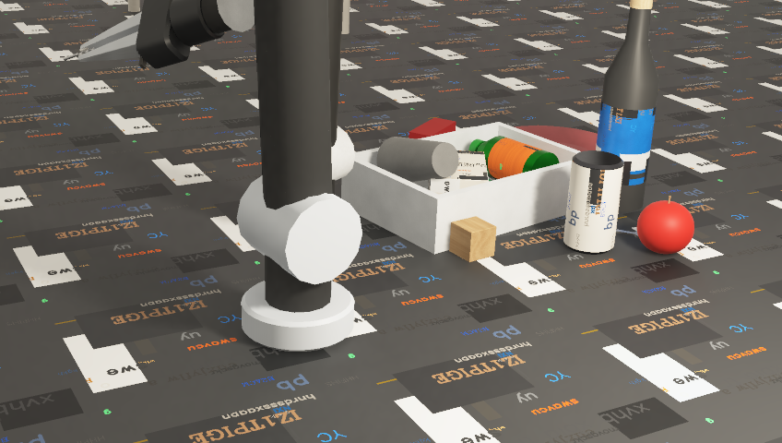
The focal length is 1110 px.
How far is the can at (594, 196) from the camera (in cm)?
141.2
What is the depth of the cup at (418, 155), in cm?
145.4
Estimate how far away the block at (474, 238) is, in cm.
140.6
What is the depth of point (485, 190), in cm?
143.4
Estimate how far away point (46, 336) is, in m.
1.170
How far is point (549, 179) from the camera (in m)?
1.508
